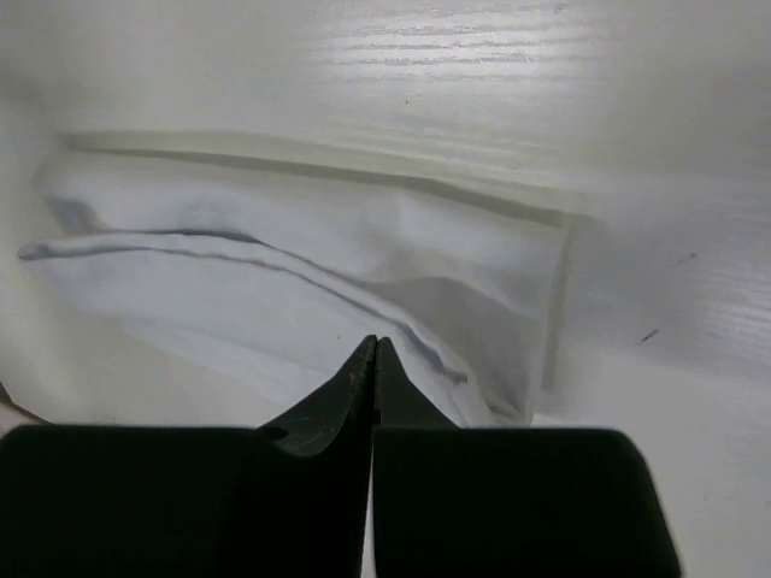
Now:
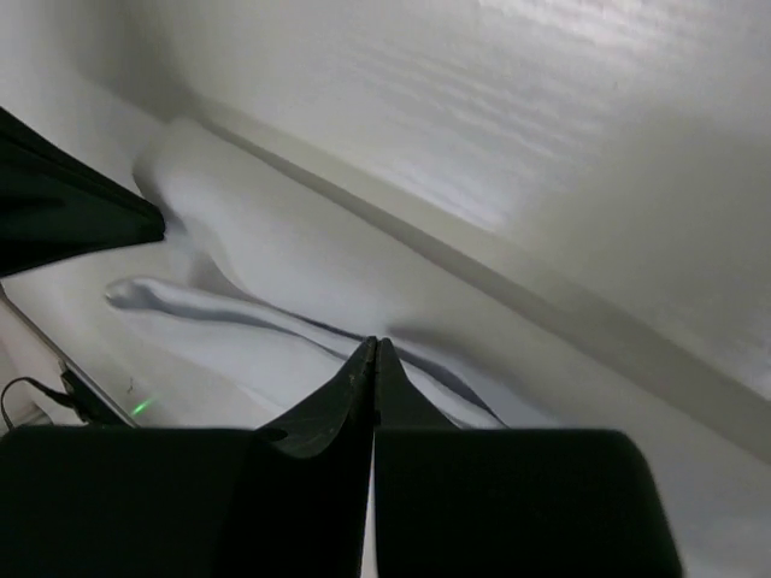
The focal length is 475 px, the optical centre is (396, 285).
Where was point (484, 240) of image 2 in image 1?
[221, 137]
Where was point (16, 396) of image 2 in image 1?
hidden
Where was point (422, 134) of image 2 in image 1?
[169, 90]
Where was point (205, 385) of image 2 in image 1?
[154, 379]
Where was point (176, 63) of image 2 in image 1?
[51, 117]
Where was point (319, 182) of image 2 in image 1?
[143, 152]
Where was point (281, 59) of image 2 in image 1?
[96, 84]
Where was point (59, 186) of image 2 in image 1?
out of view
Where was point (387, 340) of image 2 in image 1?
on the gripper
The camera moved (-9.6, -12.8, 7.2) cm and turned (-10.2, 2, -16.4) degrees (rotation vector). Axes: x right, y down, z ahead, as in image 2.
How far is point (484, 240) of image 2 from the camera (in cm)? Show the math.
Match in image 1: (221, 137)
Lens distortion: small
Without the rotation = (221, 137) rotated by (10.2, -2, 16.4) degrees = (253, -16)
Parallax in y = -16 - 240 = -256 px
Pixels from centre = -16 - 285 = -301 px
Depth = (focal length * move down - pixels from centre * move ahead) / parallax = (475 * (-12.8) - (-301) * 7.2) / (-256) = (-6080 - (-2167.2)) / (-256) = -3912.8 / (-256) = 15.3 cm
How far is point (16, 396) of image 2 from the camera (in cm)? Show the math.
Match in image 1: hidden, so can't triangulate
Estimated depth ≈ 75.1 cm
